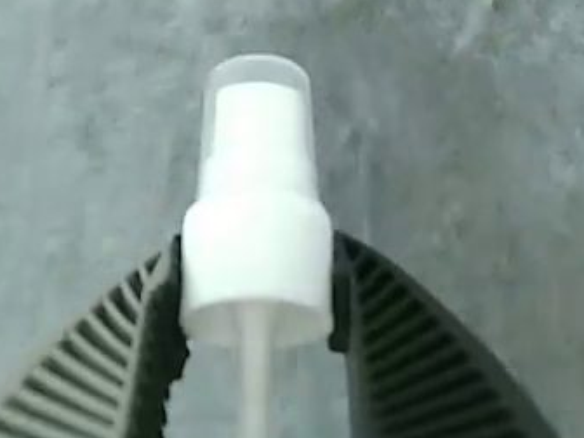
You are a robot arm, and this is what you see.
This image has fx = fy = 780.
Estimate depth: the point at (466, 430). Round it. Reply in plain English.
The point at (466, 430) is at a depth of 9 cm.
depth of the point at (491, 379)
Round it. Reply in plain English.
Looking through the camera, the point at (491, 379) is about 10 cm away.
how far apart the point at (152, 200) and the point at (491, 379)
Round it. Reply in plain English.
Going straight from the point at (152, 200) to the point at (491, 379) covers 10 cm.
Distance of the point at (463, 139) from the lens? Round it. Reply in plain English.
The photo places the point at (463, 139) at a depth of 19 cm.
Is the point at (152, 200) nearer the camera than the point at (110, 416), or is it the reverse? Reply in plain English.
Of the point at (152, 200) and the point at (110, 416), the shallower in depth is the point at (110, 416).
